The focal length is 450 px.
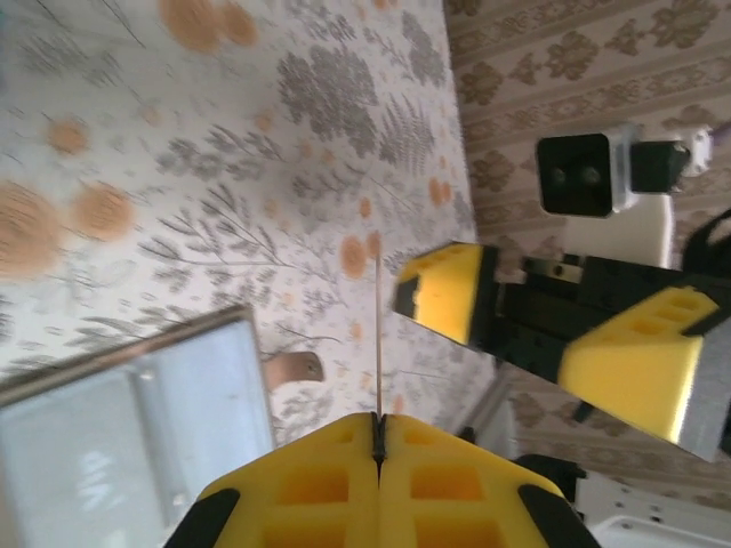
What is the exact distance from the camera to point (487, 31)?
0.700m

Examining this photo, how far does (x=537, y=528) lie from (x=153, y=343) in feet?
0.755

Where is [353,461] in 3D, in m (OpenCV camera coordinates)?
(-0.003, 0.030, 0.070)

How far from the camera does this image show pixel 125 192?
0.233 metres

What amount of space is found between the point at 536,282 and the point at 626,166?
0.263 ft

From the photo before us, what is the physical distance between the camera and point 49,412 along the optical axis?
0.620ft

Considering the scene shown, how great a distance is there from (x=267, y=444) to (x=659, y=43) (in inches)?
26.99

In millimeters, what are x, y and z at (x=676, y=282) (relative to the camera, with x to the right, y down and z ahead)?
(128, 3, 184)

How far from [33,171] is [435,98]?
509 mm

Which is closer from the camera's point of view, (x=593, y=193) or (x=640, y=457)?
(x=593, y=193)

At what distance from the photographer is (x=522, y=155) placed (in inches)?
27.76

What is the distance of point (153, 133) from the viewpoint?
0.817 ft

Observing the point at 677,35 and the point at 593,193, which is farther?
the point at 677,35

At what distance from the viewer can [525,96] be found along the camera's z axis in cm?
68.7

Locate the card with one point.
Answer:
(378, 332)

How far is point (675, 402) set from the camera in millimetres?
133

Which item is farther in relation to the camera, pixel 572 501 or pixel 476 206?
pixel 476 206

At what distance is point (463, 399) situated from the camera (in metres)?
0.606
